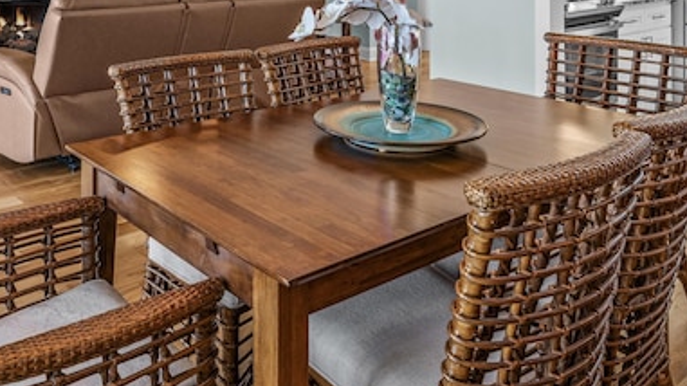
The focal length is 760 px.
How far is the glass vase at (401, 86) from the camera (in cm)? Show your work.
Opposite edges: (398, 25), (398, 134)
Real size: about 25.9 cm
Size in pixels = 134 - 25 = 109 px
Distance from the camera = focal length * real size / size in pixels = 760 * 25.9 / 109 = 180.6 cm
